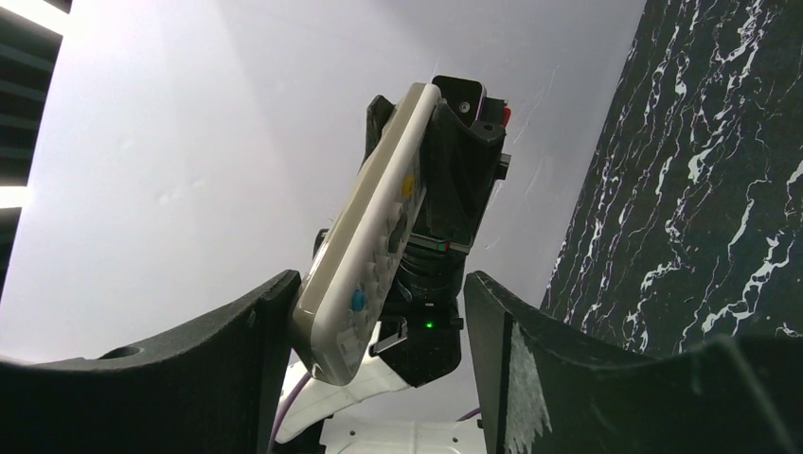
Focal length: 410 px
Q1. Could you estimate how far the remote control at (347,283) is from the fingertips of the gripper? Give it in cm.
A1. 2.7

